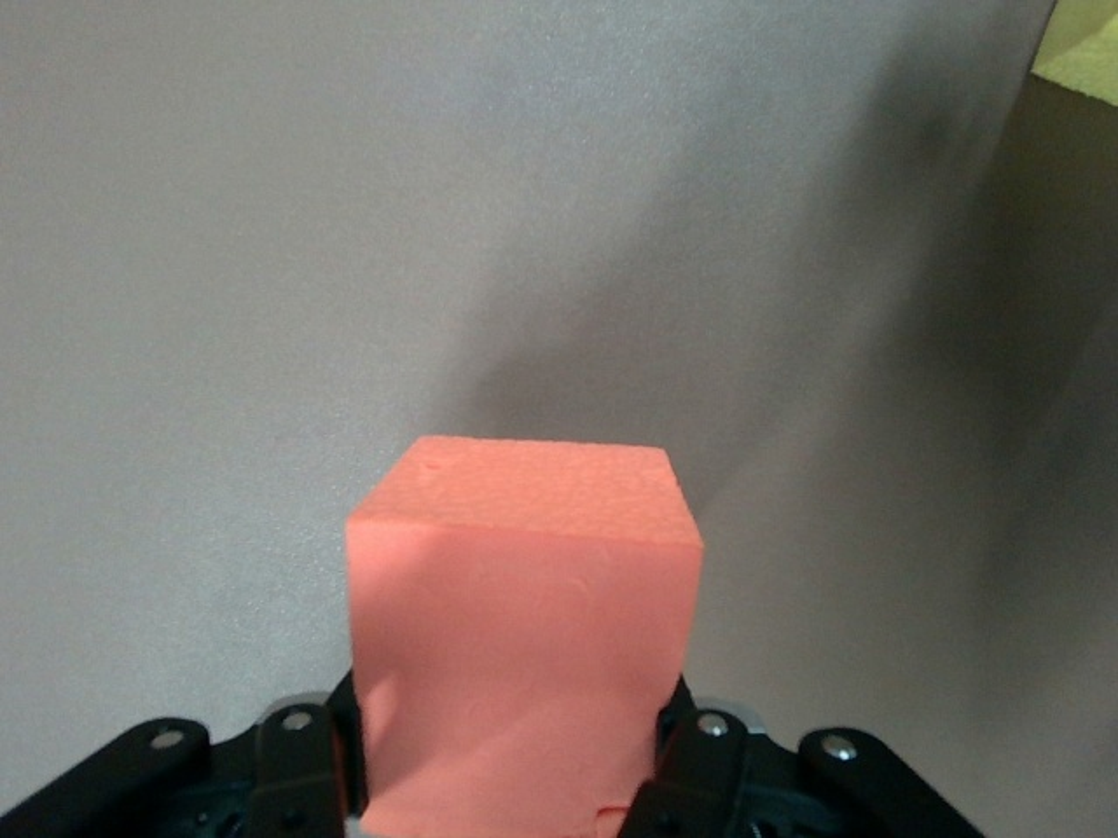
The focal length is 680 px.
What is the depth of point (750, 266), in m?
0.20
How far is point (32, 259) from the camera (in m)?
0.20
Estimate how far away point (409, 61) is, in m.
0.19
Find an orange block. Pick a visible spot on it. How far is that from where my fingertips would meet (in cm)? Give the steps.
Where the fingertips would meet: at (522, 682), depth ≈ 16.4 cm
Orange block: at (526, 571), depth ≈ 11.0 cm
Ahead = object depth - fingertip depth = 11.0 - 16.4 = -5.4 cm
Right of the fingertips ≈ 0.4 cm
Down from the fingertips ≈ -3.9 cm
Total distance = √(ahead² + right² + down²) = √((-5.4)² + 0.4² + (-3.9)²) = 6.7 cm
